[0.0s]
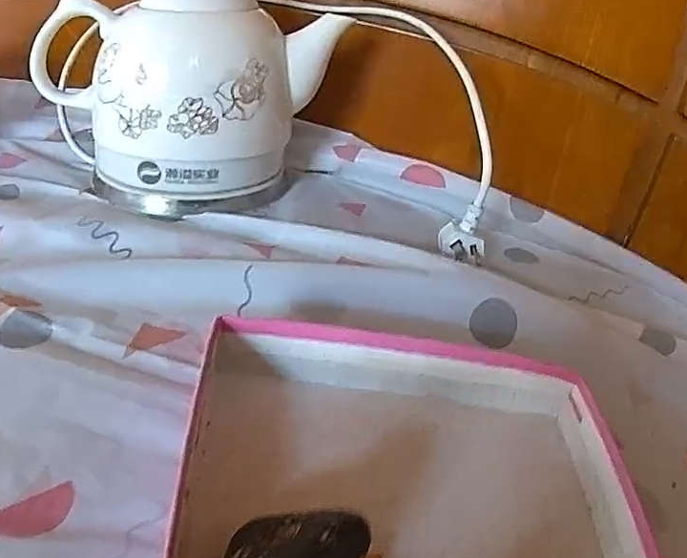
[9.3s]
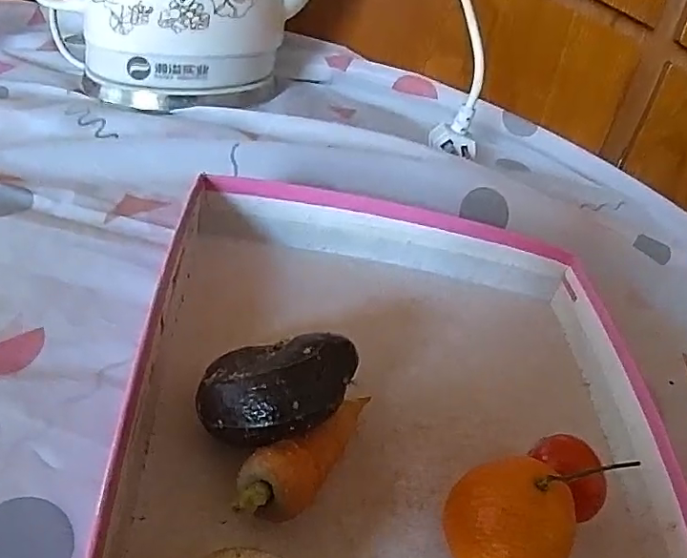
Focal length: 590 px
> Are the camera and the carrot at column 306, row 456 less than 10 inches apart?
Yep.
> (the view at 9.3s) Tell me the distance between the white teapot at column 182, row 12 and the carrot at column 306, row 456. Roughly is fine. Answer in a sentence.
The real-world distance between the white teapot at column 182, row 12 and the carrot at column 306, row 456 is approximately 13 inches.
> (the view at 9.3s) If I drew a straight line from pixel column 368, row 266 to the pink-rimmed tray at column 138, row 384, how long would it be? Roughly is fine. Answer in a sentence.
The 3D distance between pixel column 368, row 266 and the pink-rimmed tray at column 138, row 384 comes to 6 inches.
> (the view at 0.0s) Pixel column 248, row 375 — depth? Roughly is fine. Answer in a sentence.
The distance between the lens and pixel column 248, row 375 is 11 inches.
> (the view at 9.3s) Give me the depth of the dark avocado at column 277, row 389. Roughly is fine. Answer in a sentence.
Along the camera's viewing axis, the dark avocado at column 277, row 389 is 6 inches out.
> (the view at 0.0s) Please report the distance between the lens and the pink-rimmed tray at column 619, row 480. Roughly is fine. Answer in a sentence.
The distance between the lens and the pink-rimmed tray at column 619, row 480 is 9 inches.
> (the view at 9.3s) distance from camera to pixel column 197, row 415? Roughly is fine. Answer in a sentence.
Judging by eye, pixel column 197, row 415 is 7 inches from the camera.
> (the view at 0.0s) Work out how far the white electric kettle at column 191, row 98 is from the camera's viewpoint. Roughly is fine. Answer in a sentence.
From where the picture was taken, the white electric kettle at column 191, row 98 is about 14 inches away.
